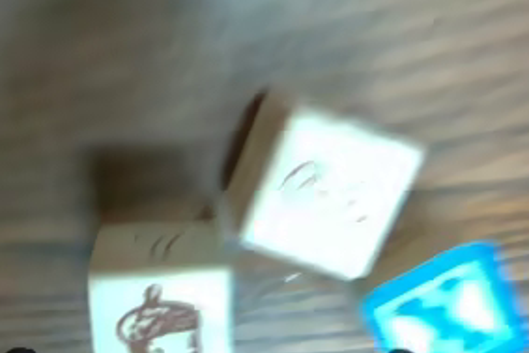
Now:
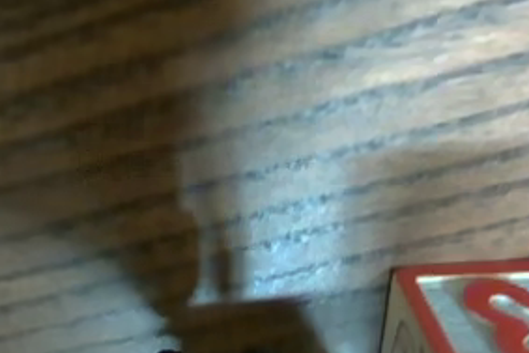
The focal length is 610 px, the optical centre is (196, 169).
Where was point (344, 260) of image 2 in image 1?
[206, 113]
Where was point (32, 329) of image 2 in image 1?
out of view
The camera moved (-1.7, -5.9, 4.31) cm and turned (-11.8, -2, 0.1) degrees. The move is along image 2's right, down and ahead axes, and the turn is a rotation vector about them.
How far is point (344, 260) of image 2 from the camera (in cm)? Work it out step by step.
Same point in image 1: (206, 113)
Lens distortion: small
Without the rotation = (206, 113) rotated by (11.8, 2, -0.1) degrees = (228, -18)
Parallax in y = -18 - 260 = -278 px
Pixels from centre = -18 - 169 = -187 px
Depth = (focal length · move down - pixels from centre · move ahead) / parallax = (610 · (-5.9) - (-187) · 4.31) / (-278) = (-3599 - (-805.97)) / (-278) = -2793.03 / (-278) = 10.0 cm
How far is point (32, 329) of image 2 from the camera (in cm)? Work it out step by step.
Same point in image 1: out of view, so can't triangulate
Depth by eye ≈ 10.5 cm
